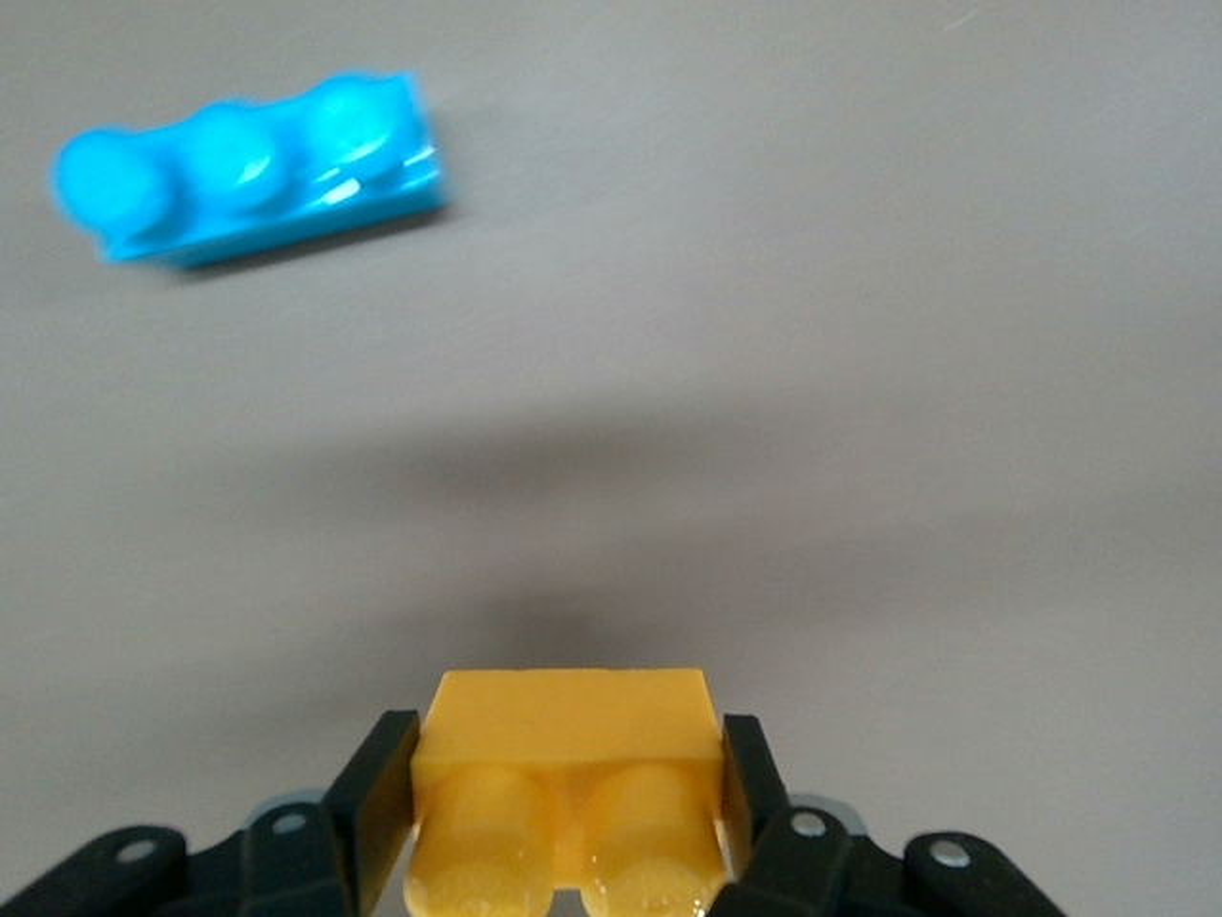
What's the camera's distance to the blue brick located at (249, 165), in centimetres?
~19.2 centimetres
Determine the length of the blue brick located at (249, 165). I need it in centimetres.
~9.4 centimetres
